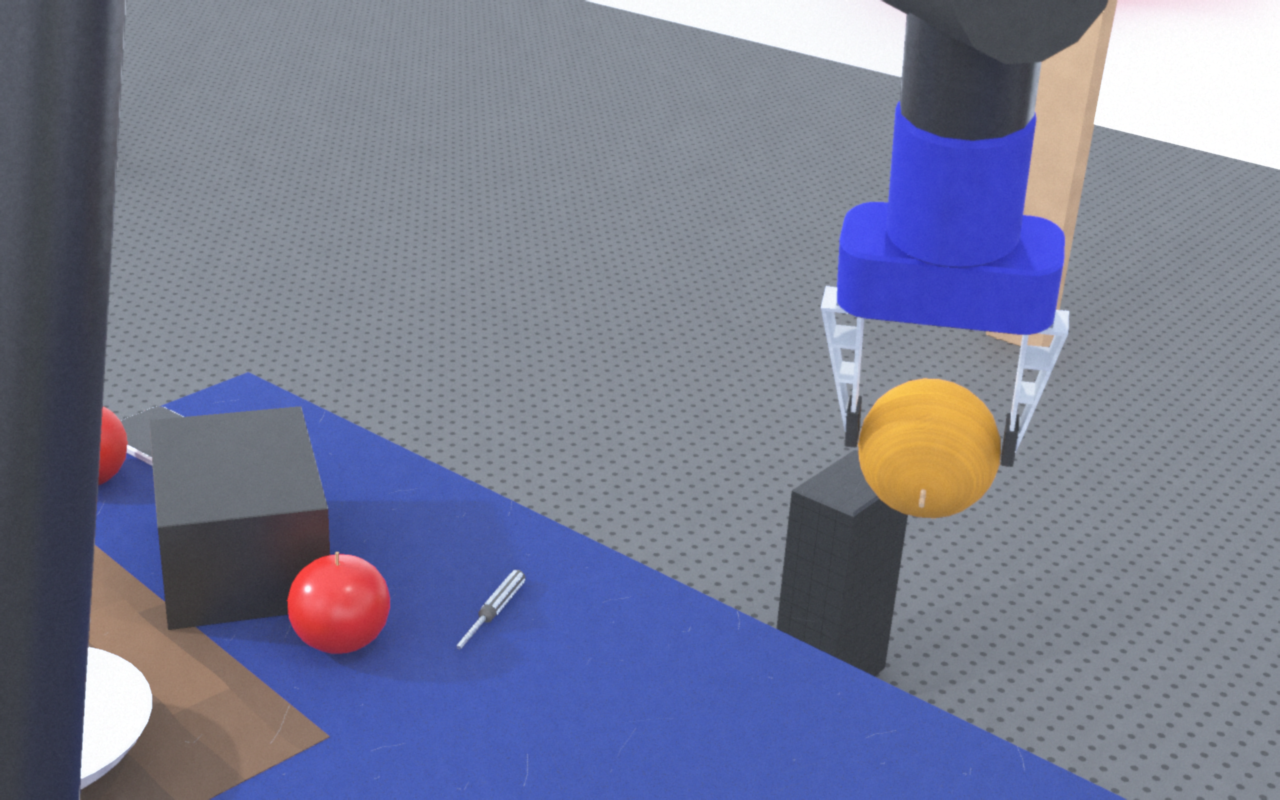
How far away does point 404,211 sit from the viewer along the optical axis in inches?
162.90

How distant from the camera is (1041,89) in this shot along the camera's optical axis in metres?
3.33

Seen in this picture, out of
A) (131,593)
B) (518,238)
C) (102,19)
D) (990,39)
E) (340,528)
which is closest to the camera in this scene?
(102,19)

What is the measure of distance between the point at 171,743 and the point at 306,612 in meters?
0.13

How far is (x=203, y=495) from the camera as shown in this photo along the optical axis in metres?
1.17

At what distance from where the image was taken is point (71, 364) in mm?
586

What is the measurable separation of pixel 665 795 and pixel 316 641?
0.28 metres

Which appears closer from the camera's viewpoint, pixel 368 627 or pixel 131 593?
pixel 368 627

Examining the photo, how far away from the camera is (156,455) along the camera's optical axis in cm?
122.3

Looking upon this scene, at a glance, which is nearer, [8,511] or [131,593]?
[8,511]

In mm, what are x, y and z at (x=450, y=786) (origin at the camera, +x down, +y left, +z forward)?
(255, 125, 1039)

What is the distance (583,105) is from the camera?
16.670 feet

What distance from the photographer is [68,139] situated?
54.7 cm

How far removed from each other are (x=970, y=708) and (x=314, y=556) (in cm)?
145.0

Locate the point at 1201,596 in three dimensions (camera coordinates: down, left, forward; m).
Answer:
(0.335, -0.957, 2.687)

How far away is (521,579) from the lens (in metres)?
1.24

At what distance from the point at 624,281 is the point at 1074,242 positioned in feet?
4.15

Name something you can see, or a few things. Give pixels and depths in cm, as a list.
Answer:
- box (235,513): 115.4 cm
